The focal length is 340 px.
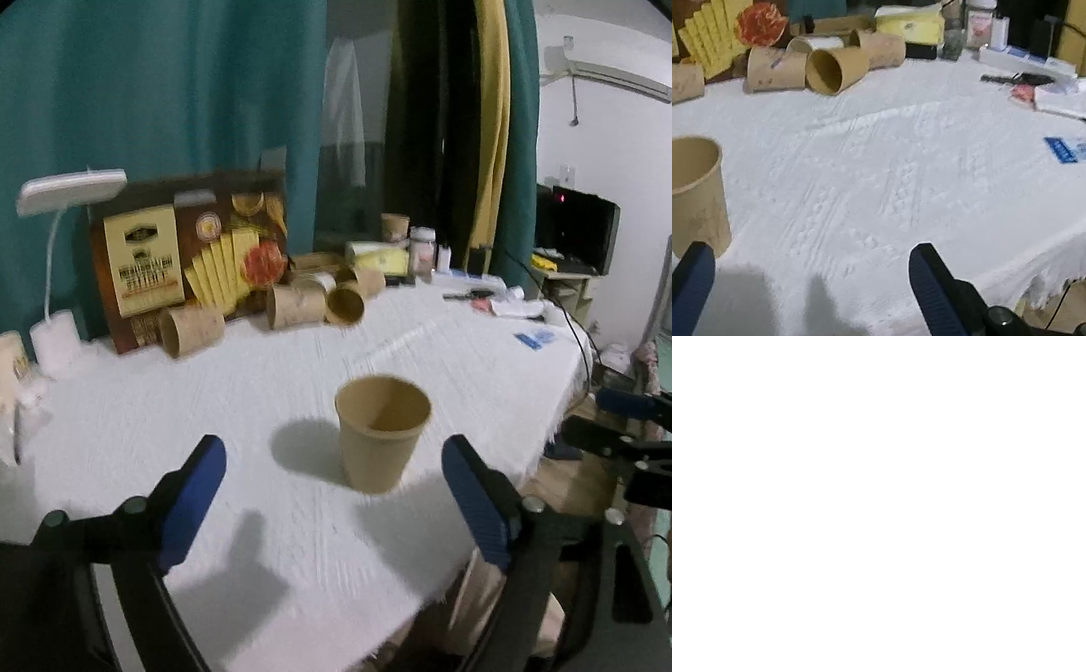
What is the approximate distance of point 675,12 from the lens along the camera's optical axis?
0.44m

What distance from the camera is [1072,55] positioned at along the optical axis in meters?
0.90

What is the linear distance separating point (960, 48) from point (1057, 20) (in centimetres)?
21.0

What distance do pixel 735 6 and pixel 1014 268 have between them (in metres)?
0.54

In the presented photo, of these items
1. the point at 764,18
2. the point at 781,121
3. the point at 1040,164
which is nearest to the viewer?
the point at 1040,164

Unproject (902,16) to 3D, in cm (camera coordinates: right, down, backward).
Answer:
(5.1, -27.2, -57.7)

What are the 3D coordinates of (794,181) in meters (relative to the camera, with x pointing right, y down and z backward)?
(-0.084, 0.014, -0.332)

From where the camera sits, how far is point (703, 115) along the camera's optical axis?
44.5cm

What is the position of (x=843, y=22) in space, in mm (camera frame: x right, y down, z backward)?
(-66, -306, -666)

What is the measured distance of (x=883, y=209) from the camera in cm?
30.7

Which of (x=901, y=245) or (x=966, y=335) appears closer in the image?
(x=966, y=335)

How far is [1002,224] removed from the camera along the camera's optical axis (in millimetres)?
294

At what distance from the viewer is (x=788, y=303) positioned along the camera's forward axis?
223 mm

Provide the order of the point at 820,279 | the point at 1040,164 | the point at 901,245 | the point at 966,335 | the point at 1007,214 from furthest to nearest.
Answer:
the point at 1040,164 → the point at 1007,214 → the point at 901,245 → the point at 820,279 → the point at 966,335

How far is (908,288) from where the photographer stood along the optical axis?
241mm

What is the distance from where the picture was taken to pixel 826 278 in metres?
0.24

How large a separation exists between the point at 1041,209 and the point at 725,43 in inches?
20.93

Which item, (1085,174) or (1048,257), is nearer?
(1048,257)

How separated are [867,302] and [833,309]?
0.03 metres

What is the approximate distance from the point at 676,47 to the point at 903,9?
417mm

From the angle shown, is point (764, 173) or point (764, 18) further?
point (764, 18)

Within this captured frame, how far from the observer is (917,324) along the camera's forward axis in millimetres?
232

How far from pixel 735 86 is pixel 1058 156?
505 millimetres
